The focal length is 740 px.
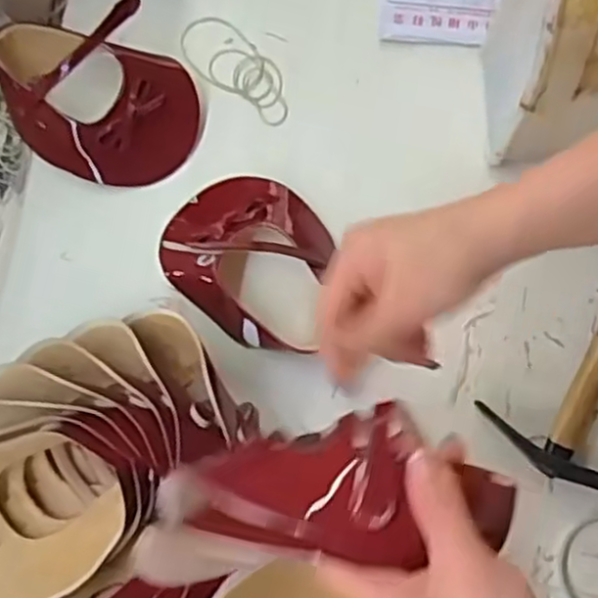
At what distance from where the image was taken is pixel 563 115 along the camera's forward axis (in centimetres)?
54.9

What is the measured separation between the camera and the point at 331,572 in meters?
0.334

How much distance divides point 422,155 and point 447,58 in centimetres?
9.3

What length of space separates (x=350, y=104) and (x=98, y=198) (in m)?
0.247

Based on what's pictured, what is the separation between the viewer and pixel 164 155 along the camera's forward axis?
67.0 centimetres

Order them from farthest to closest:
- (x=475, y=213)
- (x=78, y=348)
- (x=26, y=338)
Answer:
(x=26, y=338) → (x=78, y=348) → (x=475, y=213)

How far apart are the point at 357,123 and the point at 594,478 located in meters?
0.375

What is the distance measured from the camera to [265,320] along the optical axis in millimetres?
589

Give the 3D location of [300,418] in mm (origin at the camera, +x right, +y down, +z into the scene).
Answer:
(2, 101, 624)

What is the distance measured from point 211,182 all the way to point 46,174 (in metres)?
0.146

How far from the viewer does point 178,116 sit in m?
0.669

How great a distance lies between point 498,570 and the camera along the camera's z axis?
0.317 metres

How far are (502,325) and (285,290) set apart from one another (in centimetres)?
19.3

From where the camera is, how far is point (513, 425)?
61.2 centimetres

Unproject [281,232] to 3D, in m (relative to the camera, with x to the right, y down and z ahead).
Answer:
(-0.014, -0.055, 0.612)

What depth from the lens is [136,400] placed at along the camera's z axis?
0.551 metres

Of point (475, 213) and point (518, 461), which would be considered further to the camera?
point (518, 461)

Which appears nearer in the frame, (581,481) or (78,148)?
(581,481)

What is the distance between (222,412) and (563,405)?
0.276 meters

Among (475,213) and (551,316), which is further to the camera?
(551,316)

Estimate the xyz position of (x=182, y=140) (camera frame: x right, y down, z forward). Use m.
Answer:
(-0.104, -0.142, 0.672)

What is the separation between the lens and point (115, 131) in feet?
2.158

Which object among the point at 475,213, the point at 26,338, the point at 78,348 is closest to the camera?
the point at 475,213
